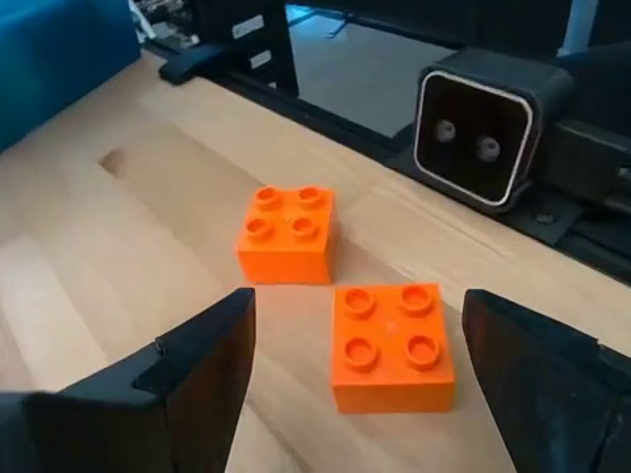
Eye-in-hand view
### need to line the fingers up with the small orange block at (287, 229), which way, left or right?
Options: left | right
left

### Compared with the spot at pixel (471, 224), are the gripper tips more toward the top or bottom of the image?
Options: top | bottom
bottom

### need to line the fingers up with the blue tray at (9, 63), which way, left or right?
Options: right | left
left

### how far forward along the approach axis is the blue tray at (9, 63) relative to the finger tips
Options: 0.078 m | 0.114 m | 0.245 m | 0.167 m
0.167 m

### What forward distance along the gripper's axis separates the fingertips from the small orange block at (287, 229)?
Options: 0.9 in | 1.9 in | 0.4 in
1.9 in

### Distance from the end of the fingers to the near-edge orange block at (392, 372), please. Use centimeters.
1.8 cm

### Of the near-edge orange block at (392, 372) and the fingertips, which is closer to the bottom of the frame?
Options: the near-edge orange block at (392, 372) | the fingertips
the near-edge orange block at (392, 372)

